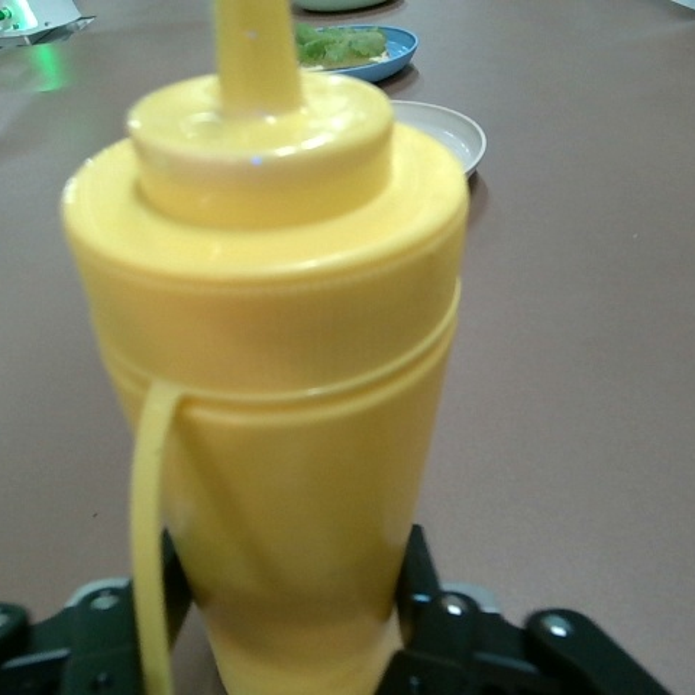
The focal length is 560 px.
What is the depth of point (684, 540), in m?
0.20
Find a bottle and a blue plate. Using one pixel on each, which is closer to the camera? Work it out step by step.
Bottle: pixel (265, 239), depth ≈ 6.7 cm
Blue plate: pixel (400, 42), depth ≈ 67.4 cm
Compare the depths: 6.7 < 67.4
Answer: bottle
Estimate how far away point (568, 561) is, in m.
0.20
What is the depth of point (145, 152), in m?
0.07
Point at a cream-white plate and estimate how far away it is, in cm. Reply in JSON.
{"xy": [449, 126], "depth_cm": 47.0}
